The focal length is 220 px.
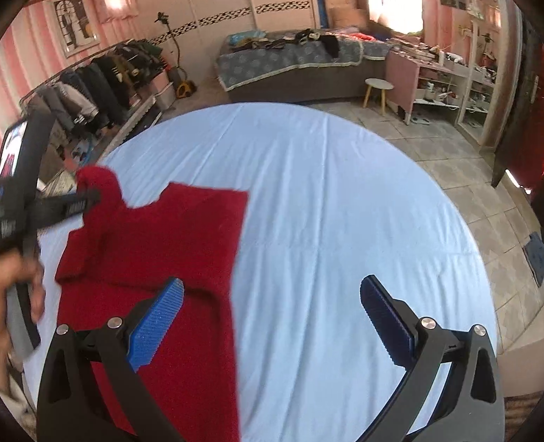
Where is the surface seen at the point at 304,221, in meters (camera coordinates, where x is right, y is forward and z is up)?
(0.046, 0.300, -0.001)

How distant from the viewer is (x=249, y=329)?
0.224m

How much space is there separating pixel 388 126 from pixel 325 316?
1964 millimetres

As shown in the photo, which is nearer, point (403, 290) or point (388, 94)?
point (403, 290)

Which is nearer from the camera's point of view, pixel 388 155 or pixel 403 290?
pixel 403 290

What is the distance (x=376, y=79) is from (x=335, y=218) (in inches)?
85.26

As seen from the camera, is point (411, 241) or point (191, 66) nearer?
point (411, 241)

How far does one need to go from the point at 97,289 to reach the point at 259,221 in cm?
31.1

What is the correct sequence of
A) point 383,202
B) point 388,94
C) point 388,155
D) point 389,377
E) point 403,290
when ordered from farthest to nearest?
point 388,94 > point 388,155 > point 383,202 > point 403,290 > point 389,377

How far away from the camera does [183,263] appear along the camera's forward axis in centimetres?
27.5

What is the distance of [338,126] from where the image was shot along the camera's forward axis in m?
0.437

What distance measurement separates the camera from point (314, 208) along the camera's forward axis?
0.312 meters

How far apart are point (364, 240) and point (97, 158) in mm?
2202

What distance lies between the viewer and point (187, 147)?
0.476 metres

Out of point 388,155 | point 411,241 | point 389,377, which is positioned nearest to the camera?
point 389,377

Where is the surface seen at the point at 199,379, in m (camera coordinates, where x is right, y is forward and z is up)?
(-0.080, 0.186, -0.178)

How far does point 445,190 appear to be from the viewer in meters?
1.141

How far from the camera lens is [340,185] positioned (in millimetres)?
332

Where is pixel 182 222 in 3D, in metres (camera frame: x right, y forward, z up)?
(-0.139, 0.318, -0.003)

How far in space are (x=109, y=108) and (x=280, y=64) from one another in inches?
64.47

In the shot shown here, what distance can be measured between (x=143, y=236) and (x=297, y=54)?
1.963 metres

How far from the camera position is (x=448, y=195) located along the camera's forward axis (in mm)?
1113

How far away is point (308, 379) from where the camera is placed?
7.12 inches
